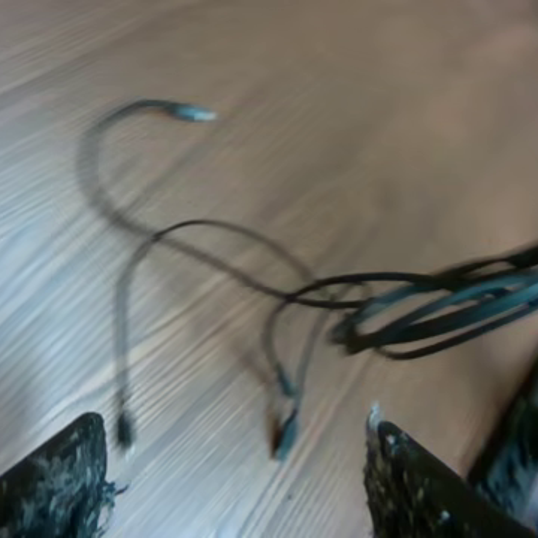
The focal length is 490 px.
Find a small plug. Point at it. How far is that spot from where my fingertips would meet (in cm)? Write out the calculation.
Where the fingertips would meet: at (238, 441), depth: about 9.5 cm
Small plug: at (287, 432), depth: about 44.5 cm
Forward = object depth - fingertip depth = 44.5 - 9.5 = 35.0 cm
Right of the fingertips: about 4.1 cm
Down from the fingertips: about 11.6 cm
Distance = sqrt(forward^2 + right^2 + down^2) = sqrt(35.0^2 + 4.1^2 + 11.6^2) = 37.1 cm
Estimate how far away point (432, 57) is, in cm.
64.0
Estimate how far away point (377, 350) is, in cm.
51.6
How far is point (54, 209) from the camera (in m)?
0.373
